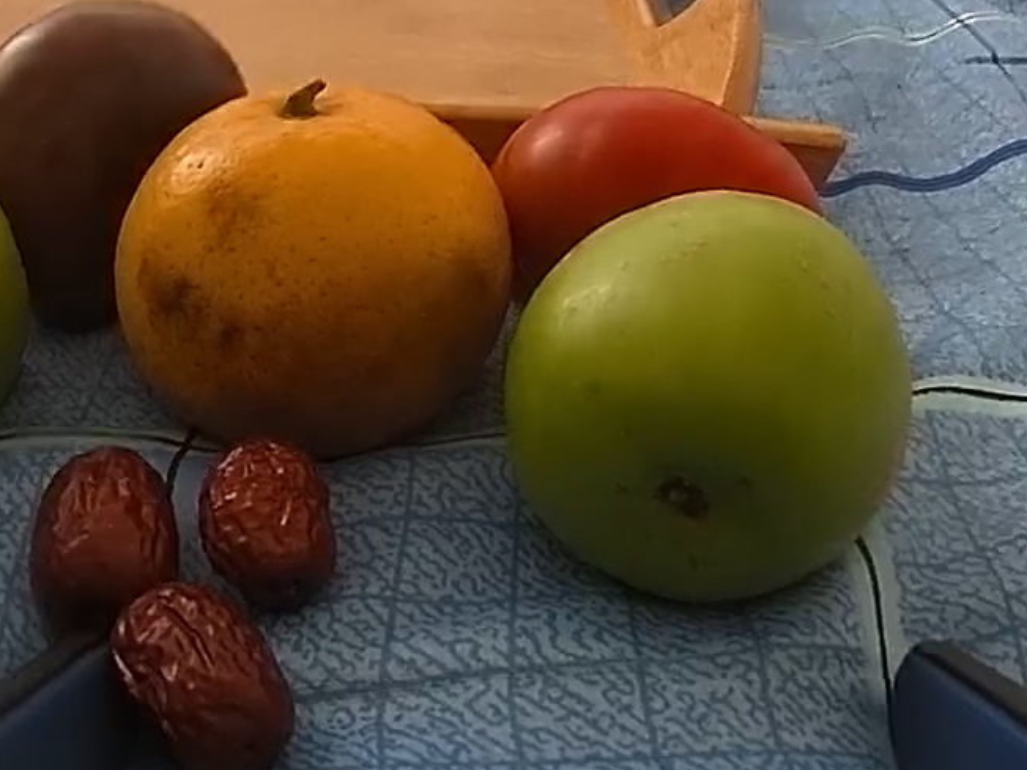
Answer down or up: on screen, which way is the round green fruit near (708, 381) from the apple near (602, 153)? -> Down.
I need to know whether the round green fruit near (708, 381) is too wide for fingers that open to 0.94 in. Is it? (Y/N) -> Y.
